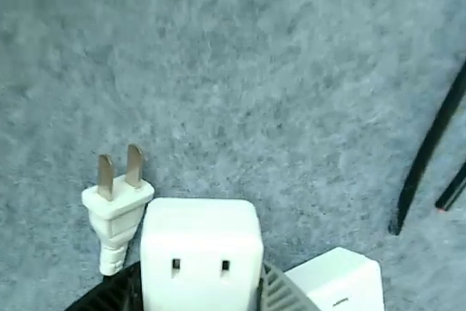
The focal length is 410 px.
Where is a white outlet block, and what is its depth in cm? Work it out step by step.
Pixel: (201, 244)
Edge pixels: (142, 281), (257, 284)
Size in pixels = √((257 - 142)² + (284 - 281)²) = 115 px
Actual size ≈ 3.2 cm
Distance from the camera = focal length · actual size / size in pixels = 410 · 3.2 / 115 = 11.4 cm
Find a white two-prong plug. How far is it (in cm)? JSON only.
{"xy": [116, 202], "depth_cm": 13.5}
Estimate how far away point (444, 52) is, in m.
0.125
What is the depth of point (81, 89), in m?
0.132
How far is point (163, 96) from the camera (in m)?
0.132
